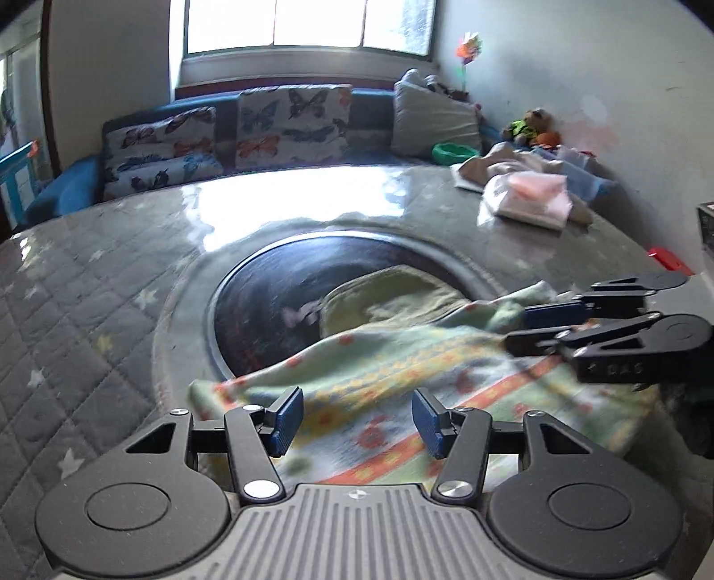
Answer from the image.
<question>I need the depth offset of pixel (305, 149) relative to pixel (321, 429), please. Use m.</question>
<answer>1.39 meters</answer>
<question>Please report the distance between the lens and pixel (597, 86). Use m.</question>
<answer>1.13 meters</answer>
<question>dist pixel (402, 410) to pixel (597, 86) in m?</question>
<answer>2.07 meters</answer>
